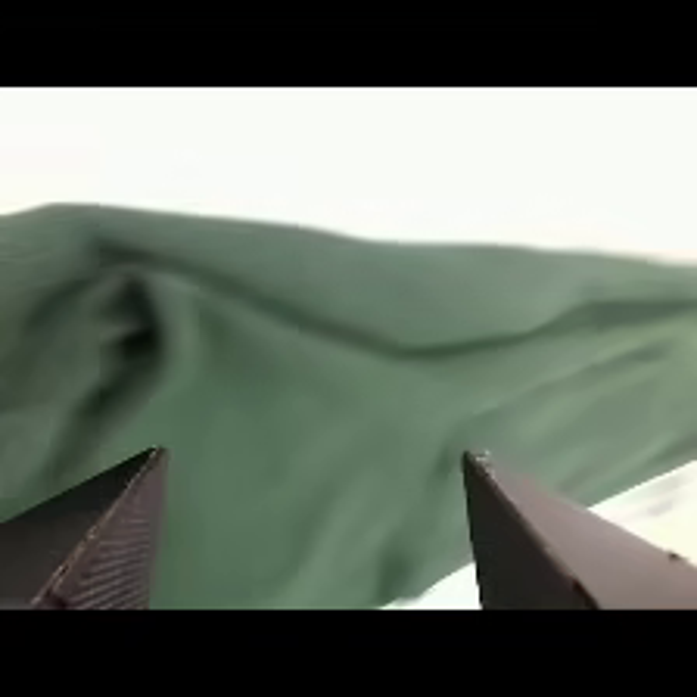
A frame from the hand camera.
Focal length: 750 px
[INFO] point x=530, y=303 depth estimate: 376 millimeters.
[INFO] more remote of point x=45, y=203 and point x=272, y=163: Point x=272, y=163.
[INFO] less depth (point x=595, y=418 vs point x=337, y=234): Point x=337, y=234.
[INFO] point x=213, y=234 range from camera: 235 millimeters.
